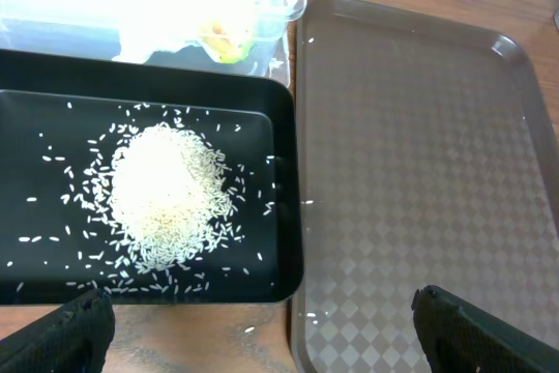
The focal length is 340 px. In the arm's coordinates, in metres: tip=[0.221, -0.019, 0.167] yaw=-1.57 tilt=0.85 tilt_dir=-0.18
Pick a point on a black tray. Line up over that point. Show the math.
Black tray: at (21, 103)
Spot straight below the gripper: (211, 314)
Gap right in the image ≈ -0.173 m
Gap up in the image ≈ 0.165 m
Image right, in the arm's axes = (cos(yaw), sin(yaw)) = (cos(-1.57), sin(-1.57)) = (0.001, -1.000)
Image up, in the arm's axes = (-sin(yaw), cos(yaw)) = (1.000, 0.001)
Move = gap right × image right + gap up × image up = -0.173 × (0.001, -1.000) + 0.165 × (1.000, 0.001) = (0.165, 0.173) m
New position = tip + move = (0.221, -0.019) + (0.165, 0.173) = (0.386, 0.154) m
Length of the move = √(0.165² + 0.173²) = 0.239 m
Lined up to begin with (within 0.02 m)? 0.239 ≥ 0.02, so no
